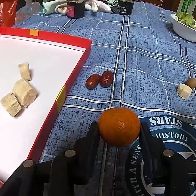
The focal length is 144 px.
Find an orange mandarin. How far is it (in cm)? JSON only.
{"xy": [119, 127], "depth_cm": 10.1}
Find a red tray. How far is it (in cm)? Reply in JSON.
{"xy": [77, 68], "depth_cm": 20.2}
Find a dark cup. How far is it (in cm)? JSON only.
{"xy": [76, 8], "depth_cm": 35.5}
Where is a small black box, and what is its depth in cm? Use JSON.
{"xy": [125, 8], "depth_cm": 43.6}
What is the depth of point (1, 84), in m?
0.17
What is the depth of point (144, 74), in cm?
24.4
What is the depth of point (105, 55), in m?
0.26
